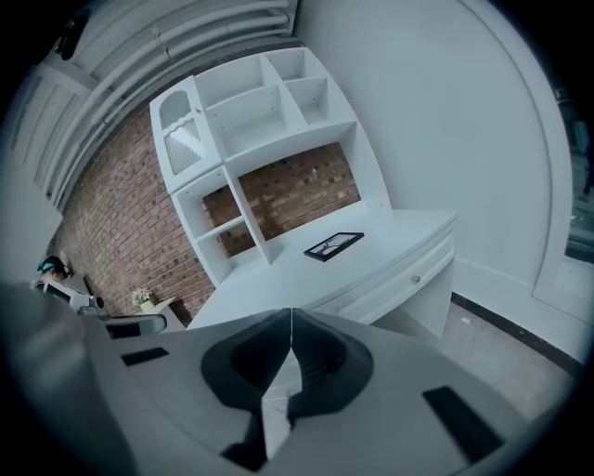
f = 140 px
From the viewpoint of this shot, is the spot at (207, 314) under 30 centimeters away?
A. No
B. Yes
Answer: A.
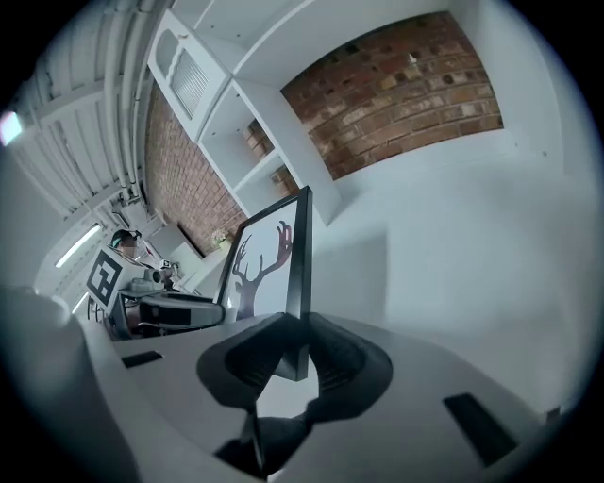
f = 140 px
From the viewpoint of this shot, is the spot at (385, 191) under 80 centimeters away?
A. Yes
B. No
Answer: A.
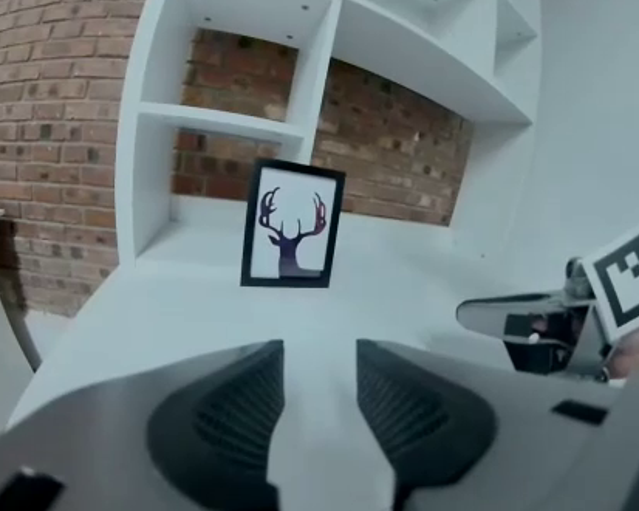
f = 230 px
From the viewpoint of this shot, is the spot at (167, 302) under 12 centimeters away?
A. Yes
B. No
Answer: B.
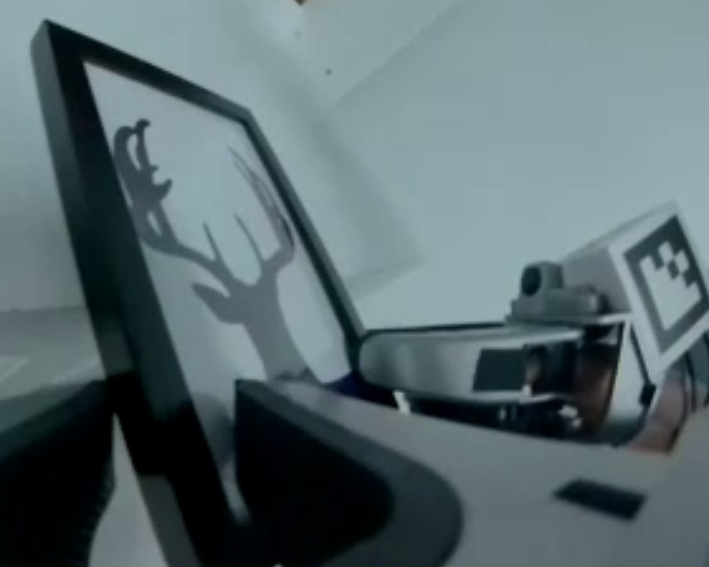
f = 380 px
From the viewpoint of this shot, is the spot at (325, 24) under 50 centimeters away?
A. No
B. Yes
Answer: A.
